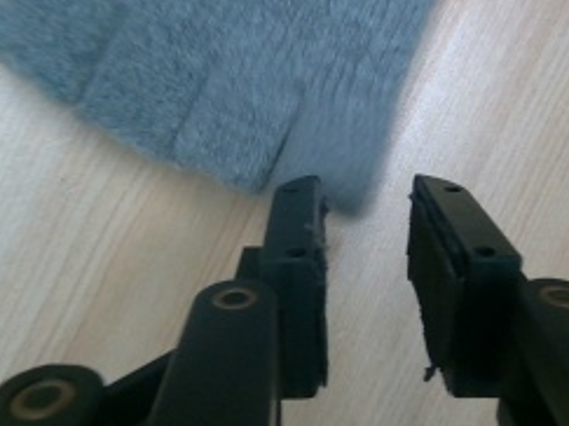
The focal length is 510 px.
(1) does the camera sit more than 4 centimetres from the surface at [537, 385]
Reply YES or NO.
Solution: YES.
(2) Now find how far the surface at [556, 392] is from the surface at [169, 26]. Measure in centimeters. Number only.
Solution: 11.0
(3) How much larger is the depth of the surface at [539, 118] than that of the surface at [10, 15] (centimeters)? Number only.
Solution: 2.4
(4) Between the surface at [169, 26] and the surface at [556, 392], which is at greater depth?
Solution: surface at [169, 26]
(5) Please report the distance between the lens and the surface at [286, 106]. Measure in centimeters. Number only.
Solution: 13.0
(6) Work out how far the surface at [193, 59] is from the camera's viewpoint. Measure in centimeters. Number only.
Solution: 12.6
